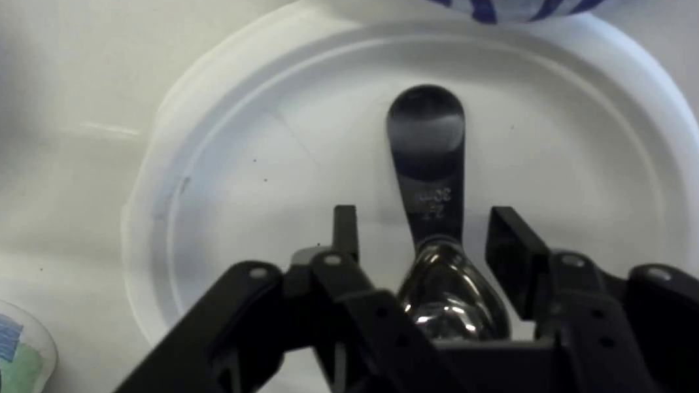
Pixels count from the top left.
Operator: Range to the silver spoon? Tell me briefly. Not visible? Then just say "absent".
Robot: Estimated at 17.5cm.
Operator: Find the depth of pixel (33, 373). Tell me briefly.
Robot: Pixel (33, 373) sits about 21.2cm away.
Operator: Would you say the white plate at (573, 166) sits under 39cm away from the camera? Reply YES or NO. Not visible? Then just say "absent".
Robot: YES
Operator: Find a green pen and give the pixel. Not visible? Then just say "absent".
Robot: absent
